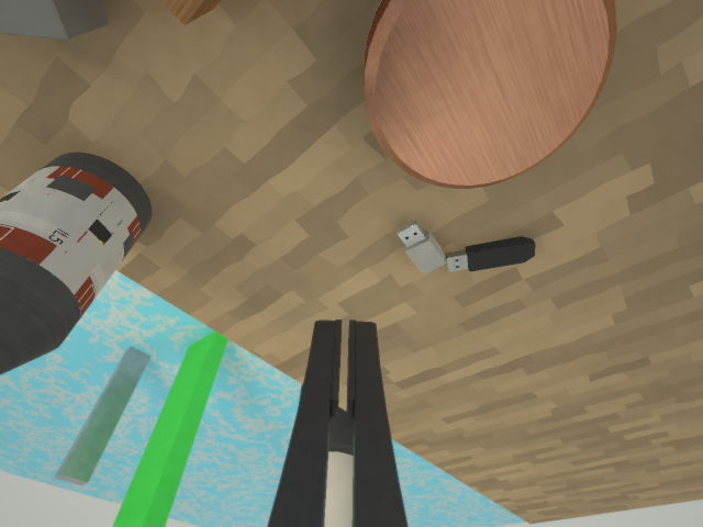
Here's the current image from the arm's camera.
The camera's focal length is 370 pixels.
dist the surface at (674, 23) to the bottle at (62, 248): 0.259 metres.
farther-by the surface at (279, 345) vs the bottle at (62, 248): 0.143 metres.
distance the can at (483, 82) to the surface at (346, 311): 0.174 metres.
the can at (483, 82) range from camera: 0.129 metres.
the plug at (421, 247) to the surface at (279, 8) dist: 0.130 metres.
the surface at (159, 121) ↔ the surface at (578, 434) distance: 0.454 metres.
